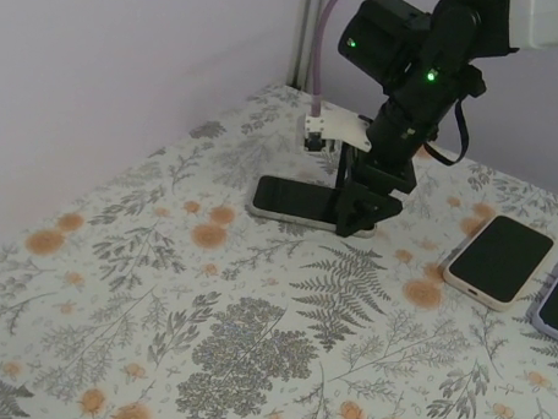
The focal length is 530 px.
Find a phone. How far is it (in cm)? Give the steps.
Position in the image: (493, 268)
Endpoints: (472, 239), (527, 281)
Apparent size = sqrt((527 - 472)^2 + (281 - 239)^2) = 69 px
True size ≈ 7.3 cm
Distance from the camera = focal length * true size / apparent size = 530 * 7.3 / 69 = 56.1 cm
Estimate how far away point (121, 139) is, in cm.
64.9
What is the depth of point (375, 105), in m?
0.853
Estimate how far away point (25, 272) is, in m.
0.547
